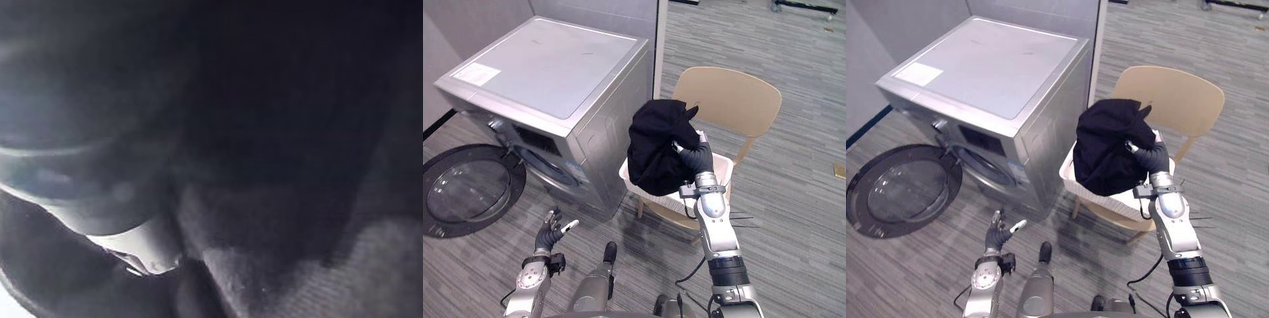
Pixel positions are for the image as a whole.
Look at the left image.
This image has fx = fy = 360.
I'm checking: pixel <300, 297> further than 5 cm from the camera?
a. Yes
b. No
a

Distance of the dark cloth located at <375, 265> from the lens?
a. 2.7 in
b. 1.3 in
a

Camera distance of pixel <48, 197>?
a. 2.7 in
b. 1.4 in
a

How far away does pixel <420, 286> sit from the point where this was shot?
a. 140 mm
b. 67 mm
b

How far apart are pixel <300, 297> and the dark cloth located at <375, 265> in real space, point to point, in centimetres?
1.7 cm

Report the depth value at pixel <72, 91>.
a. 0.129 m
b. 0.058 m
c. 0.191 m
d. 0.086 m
b

